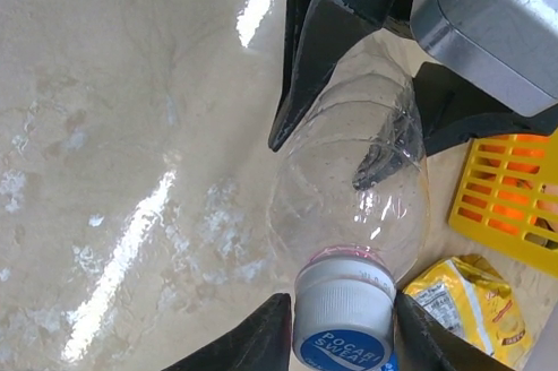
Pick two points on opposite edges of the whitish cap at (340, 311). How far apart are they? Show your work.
Real size ≈ 2.9 cm
Edges: (294, 310), (392, 314)
Size in pixels = sqrt((392 - 294)^2 + (314 - 310)^2) = 98 px
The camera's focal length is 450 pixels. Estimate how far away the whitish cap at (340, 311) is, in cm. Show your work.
Distance = focal length * real size / size in pixels = 450 * 2.9 / 98 = 13.3 cm
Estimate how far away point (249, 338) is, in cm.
10.0
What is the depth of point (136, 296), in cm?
36.2
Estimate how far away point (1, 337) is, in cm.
32.2
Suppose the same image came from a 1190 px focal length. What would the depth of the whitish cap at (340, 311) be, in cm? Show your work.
Distance = focal length * real size / size in pixels = 1190 * 2.9 / 98 = 35.2 cm
